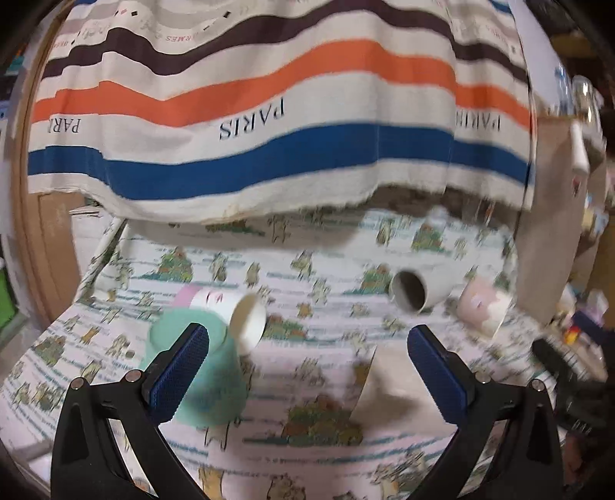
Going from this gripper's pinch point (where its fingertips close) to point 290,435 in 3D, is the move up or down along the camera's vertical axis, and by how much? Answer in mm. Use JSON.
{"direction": "down", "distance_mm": 127}

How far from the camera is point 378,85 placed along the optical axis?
26.6cm

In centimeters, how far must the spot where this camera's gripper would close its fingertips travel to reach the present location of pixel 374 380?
9.1

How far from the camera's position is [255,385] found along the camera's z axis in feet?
0.735

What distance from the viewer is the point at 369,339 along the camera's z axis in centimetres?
31.4

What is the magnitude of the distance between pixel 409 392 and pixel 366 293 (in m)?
0.290

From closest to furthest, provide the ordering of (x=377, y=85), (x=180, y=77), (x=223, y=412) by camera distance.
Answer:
(x=223, y=412), (x=377, y=85), (x=180, y=77)

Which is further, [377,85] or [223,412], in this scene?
[377,85]

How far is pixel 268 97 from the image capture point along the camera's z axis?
11.69 inches

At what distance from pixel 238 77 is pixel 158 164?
19.2cm

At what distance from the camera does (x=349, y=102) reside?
10.17 inches

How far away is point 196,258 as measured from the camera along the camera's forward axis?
40.3 centimetres

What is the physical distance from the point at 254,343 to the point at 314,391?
0.102 m

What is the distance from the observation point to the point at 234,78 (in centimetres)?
29.1

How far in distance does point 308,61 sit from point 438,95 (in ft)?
0.722

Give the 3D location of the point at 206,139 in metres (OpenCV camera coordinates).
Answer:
(-0.160, -0.189, 0.323)

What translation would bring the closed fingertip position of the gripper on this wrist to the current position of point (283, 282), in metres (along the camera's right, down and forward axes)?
(-0.040, 0.010, 0.289)

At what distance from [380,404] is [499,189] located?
0.463 meters

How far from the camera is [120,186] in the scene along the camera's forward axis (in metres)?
0.285

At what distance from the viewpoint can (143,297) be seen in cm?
36.9

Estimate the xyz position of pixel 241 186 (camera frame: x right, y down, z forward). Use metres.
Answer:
(-0.091, -0.099, 0.314)

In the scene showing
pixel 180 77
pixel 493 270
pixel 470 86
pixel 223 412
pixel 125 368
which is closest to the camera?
pixel 223 412

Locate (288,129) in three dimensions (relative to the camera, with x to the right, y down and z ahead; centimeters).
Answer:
(-2.3, -16.8, 27.9)

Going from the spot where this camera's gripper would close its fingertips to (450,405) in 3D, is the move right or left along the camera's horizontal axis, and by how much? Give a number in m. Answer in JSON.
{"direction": "right", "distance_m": 0.051}

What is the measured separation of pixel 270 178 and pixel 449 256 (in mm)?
400

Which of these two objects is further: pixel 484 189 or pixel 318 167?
pixel 484 189

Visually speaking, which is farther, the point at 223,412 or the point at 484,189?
the point at 484,189
